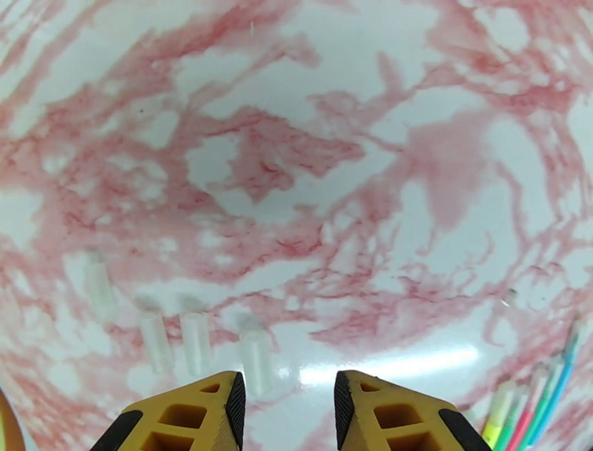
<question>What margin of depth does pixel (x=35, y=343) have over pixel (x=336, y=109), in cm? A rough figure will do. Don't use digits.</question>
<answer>Three centimetres.</answer>
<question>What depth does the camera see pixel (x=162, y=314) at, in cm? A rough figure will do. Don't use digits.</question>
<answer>Seventeen centimetres.</answer>
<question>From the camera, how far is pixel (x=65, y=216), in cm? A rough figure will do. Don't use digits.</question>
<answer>Sixteen centimetres.</answer>
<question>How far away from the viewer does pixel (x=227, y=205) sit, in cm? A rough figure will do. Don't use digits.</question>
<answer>Sixteen centimetres.</answer>
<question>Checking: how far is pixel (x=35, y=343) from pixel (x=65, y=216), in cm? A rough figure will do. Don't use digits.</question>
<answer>Twelve centimetres.</answer>
